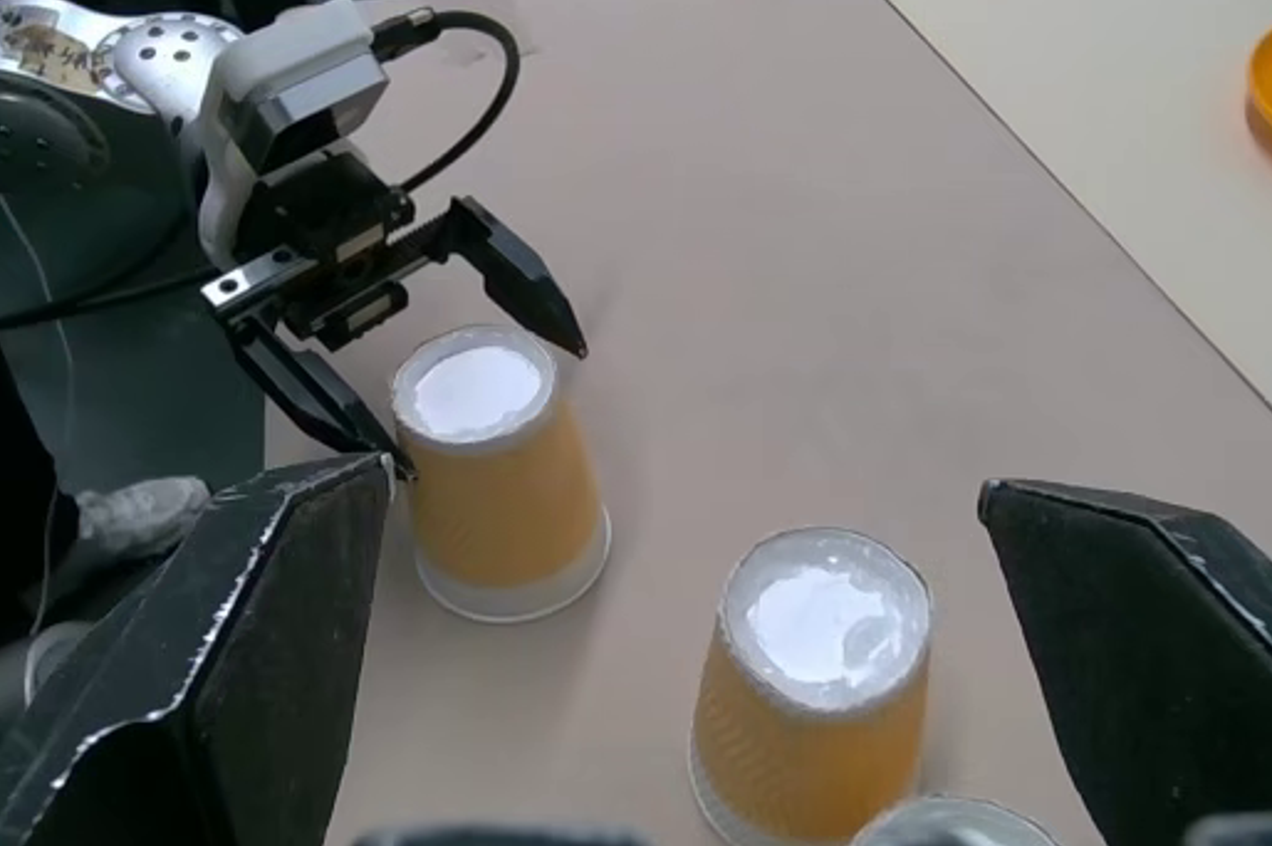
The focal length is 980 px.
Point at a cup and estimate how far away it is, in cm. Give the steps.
Pixel: (508, 508)
Edges: (480, 328), (524, 619)
Size in the image = sqrt((524 - 480)^2 + (619 - 328)^2) = 294 px
True size: about 10.1 cm
Distance = focal length * true size / size in the image = 980 * 10.1 / 294 = 33.7 cm
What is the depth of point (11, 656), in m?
0.477
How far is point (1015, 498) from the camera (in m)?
0.095
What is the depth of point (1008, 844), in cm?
20.0
